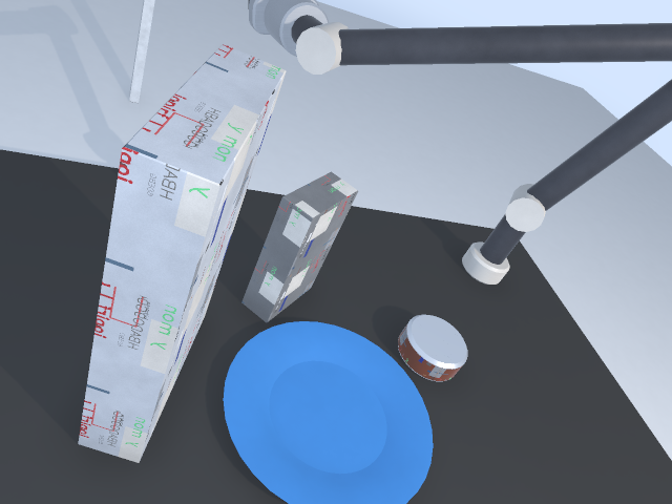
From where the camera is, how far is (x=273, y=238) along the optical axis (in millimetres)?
579

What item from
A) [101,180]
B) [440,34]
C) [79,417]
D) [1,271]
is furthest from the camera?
[101,180]

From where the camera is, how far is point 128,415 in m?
0.42

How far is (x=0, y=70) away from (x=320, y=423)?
2.33m

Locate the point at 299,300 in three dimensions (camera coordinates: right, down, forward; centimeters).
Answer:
(-4.6, 6.2, 68.7)

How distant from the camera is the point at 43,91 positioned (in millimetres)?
2220

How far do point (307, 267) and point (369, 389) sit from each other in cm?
15.7

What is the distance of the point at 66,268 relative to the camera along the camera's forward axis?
1.938ft

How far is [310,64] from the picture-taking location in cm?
66.1

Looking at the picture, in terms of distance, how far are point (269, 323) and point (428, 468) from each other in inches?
9.35

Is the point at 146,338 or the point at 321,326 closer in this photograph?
the point at 146,338

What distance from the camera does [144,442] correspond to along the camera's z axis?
17.54 inches

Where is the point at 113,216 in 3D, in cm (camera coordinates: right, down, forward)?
(-12.6, -2.0, 30.7)

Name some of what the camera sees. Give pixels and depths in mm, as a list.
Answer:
- can [433, 348]: 661 mm
- plate [327, 417]: 568 mm
- box [297, 244]: 564 mm

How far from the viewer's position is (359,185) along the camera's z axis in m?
2.61

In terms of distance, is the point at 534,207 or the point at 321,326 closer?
the point at 321,326

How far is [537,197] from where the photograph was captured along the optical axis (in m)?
0.78

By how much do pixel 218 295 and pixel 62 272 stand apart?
170 mm
